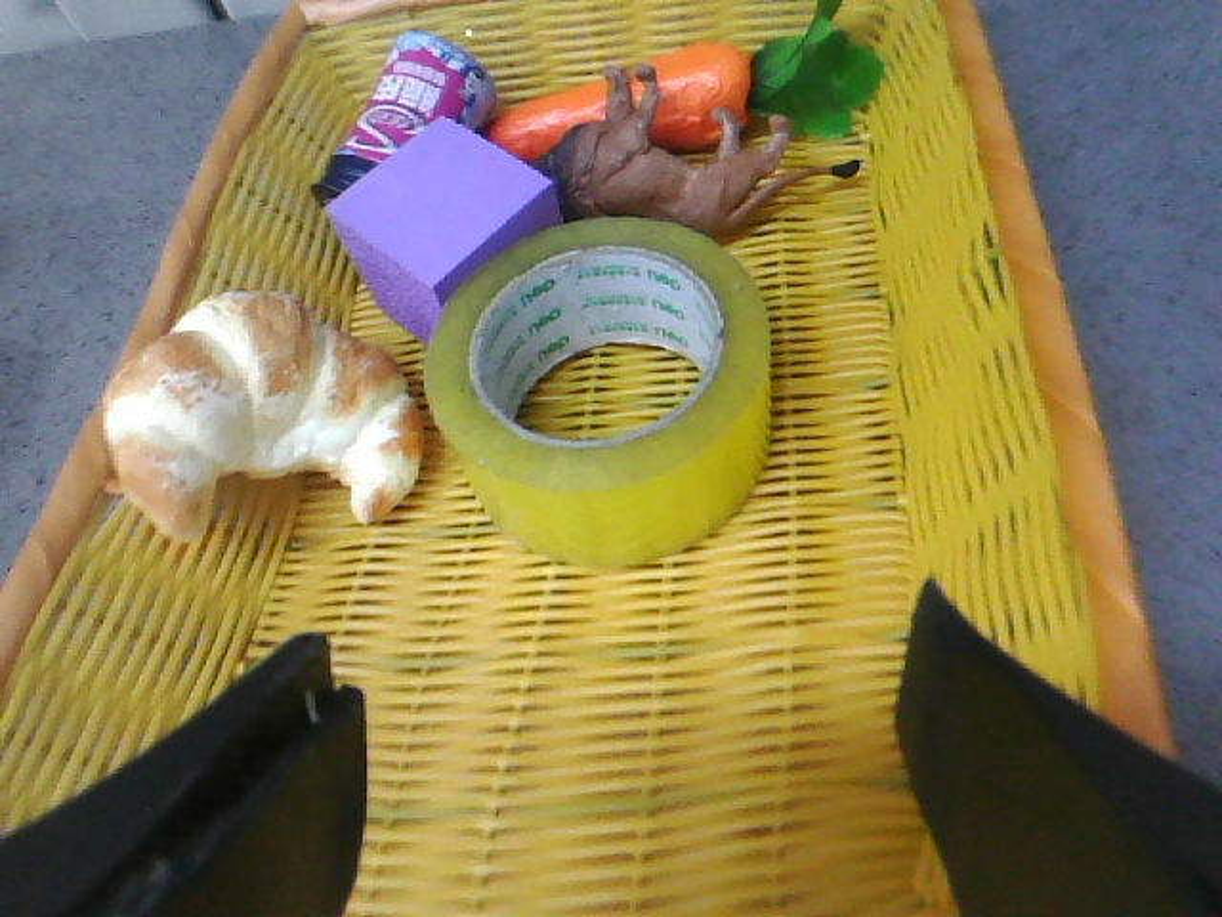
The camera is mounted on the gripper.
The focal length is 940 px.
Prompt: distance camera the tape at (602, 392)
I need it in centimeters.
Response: 35.2 cm

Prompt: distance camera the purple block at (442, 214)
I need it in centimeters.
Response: 32.5 cm

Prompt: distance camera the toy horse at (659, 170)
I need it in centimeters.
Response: 35.9 cm

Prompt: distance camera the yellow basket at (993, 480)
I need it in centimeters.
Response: 25.4 cm

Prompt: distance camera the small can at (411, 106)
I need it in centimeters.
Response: 36.7 cm

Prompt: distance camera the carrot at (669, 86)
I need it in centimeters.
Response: 37.6 cm

